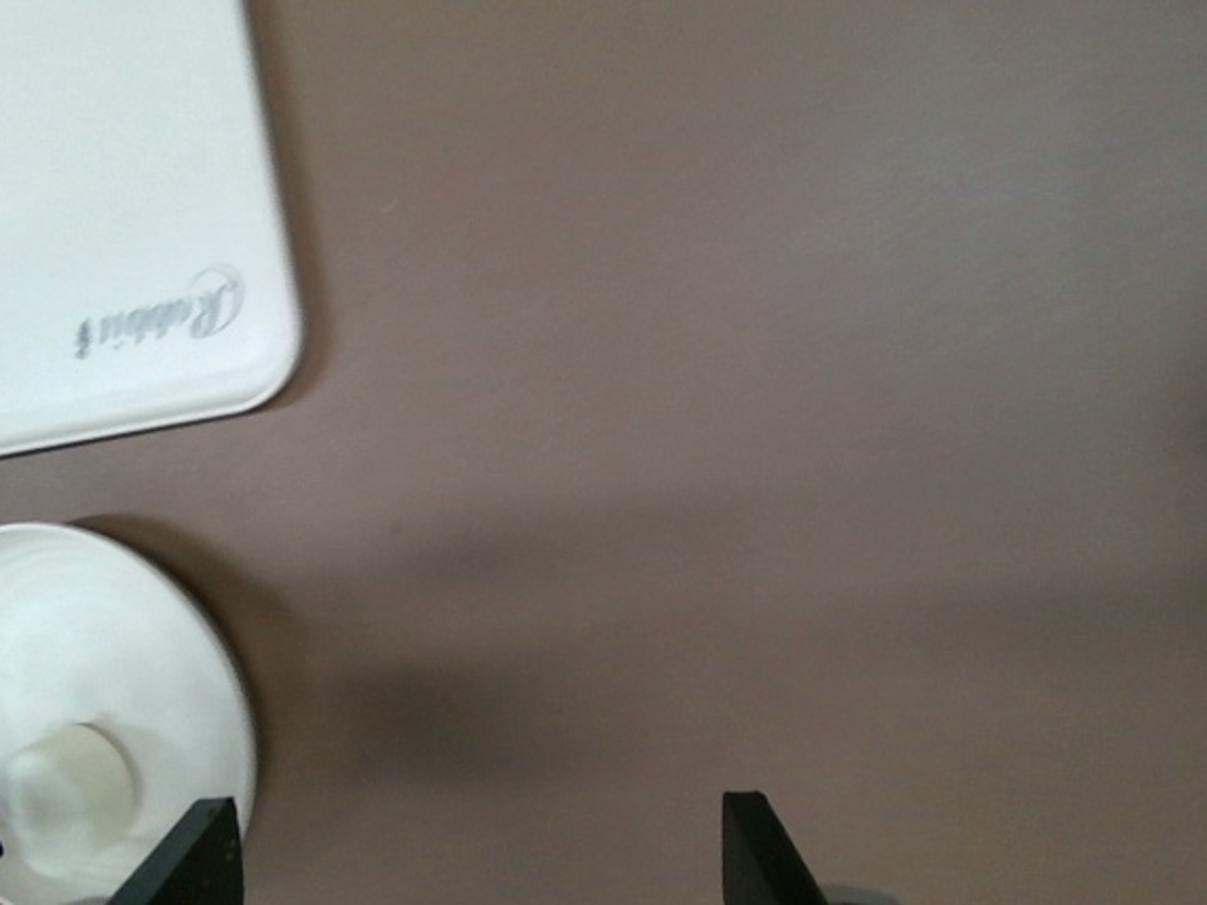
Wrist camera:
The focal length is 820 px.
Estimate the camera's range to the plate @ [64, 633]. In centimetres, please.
38.1

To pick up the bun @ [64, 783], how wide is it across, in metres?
0.063

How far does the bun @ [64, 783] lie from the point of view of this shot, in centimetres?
37.9

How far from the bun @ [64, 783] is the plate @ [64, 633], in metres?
0.070

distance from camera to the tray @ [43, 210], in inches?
13.9

